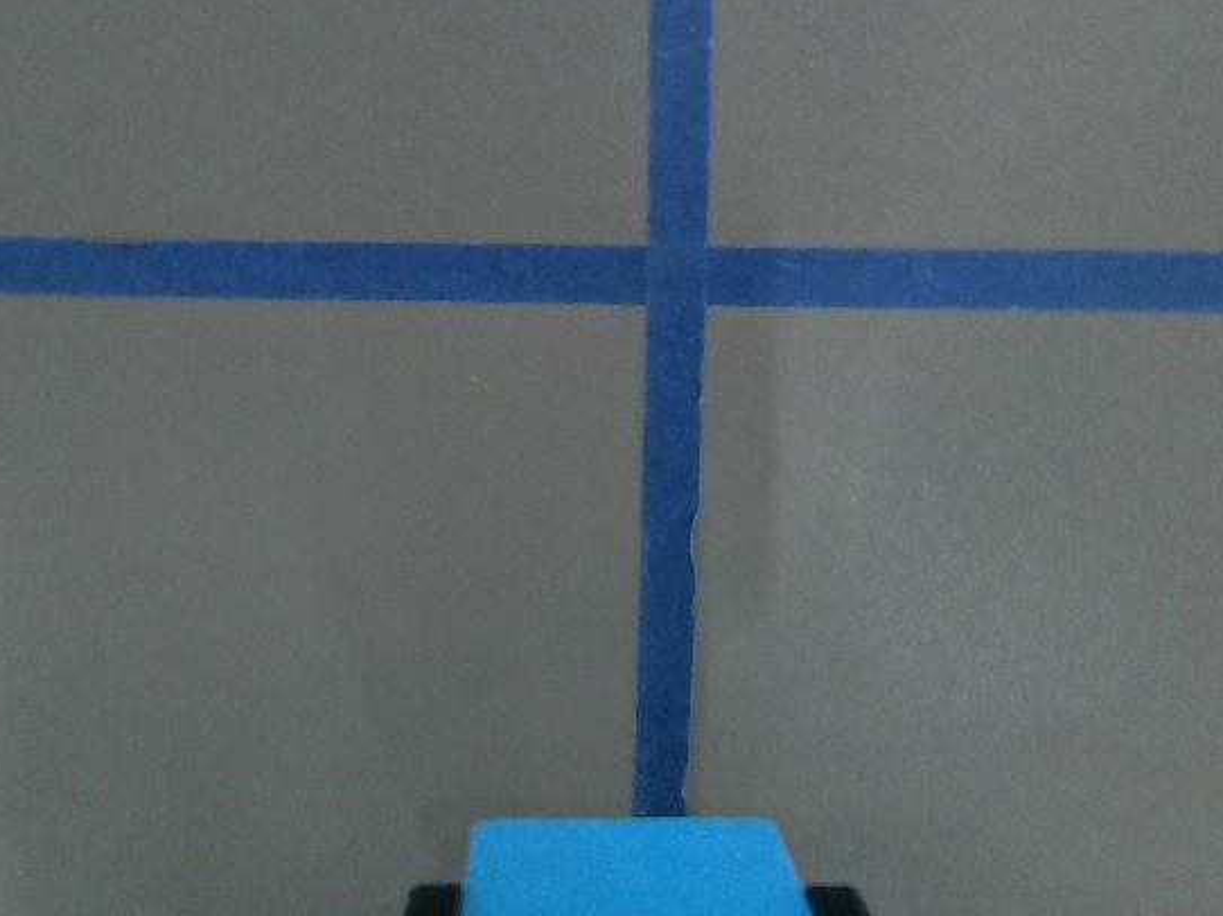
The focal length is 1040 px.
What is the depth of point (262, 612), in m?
0.190
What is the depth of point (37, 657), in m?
0.194
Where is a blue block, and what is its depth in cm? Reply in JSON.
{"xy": [533, 865], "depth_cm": 15.6}
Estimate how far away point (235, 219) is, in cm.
17.8
